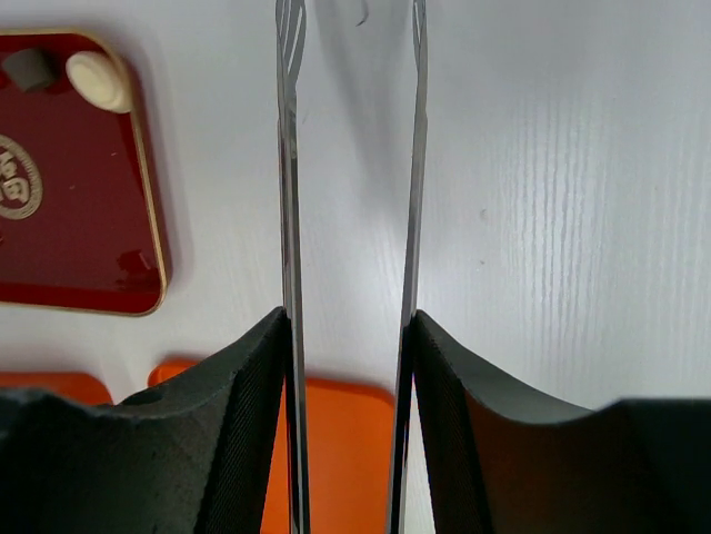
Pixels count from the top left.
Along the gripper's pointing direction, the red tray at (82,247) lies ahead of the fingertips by 115 mm.
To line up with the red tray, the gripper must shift left.
